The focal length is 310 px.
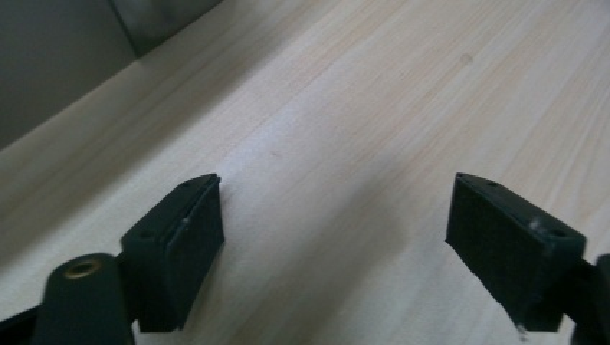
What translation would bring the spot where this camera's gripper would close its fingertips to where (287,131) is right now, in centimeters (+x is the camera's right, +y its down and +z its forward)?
(-1.6, -2.3, 0.3)

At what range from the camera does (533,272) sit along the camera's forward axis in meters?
0.064

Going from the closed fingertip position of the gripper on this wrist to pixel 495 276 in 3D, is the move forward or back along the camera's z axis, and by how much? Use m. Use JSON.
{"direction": "back", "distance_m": 0.039}

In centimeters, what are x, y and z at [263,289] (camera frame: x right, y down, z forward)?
(-1.3, 3.8, 10.1)

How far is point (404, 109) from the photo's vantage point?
129 millimetres

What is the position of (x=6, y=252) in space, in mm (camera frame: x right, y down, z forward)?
(-87, 23, 90)

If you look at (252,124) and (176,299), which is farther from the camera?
(252,124)

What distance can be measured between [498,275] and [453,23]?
0.402 feet

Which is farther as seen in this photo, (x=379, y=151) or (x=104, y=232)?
(x=379, y=151)

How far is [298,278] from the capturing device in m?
0.104

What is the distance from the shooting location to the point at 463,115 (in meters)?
0.134

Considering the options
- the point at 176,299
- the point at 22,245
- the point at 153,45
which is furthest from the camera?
the point at 153,45

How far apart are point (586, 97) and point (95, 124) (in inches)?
8.37

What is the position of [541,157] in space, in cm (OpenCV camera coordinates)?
(10.3, -0.7, 13.5)

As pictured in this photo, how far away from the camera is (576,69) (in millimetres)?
154

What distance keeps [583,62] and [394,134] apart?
0.116 meters

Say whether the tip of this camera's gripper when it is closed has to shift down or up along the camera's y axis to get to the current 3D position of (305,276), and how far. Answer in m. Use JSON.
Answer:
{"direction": "down", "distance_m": 0.027}

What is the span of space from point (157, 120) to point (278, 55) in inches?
2.07

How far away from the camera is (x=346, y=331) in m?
0.102

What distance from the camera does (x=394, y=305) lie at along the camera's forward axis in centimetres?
10.7

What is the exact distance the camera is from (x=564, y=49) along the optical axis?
6.16 inches

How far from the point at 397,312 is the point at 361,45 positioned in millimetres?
106

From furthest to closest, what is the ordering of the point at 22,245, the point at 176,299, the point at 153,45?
1. the point at 153,45
2. the point at 22,245
3. the point at 176,299

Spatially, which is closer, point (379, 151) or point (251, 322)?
point (251, 322)

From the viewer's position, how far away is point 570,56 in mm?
156

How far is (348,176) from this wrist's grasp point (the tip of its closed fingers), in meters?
0.010
